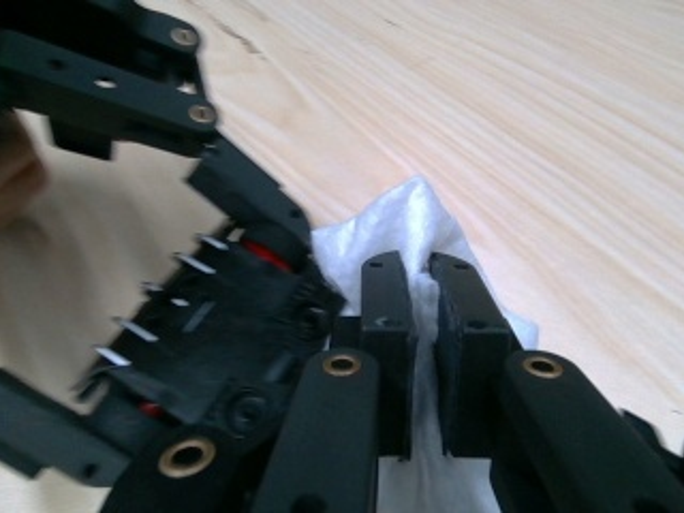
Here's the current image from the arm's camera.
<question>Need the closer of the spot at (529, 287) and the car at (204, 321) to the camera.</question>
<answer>car at (204, 321)</answer>
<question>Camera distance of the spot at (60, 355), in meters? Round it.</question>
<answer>0.16</answer>
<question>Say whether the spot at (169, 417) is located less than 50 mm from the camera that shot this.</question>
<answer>Nope</answer>
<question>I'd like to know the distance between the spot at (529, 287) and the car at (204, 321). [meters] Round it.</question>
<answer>0.11</answer>
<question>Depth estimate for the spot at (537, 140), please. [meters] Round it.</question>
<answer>0.21</answer>
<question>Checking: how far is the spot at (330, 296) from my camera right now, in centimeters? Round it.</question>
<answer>11</answer>
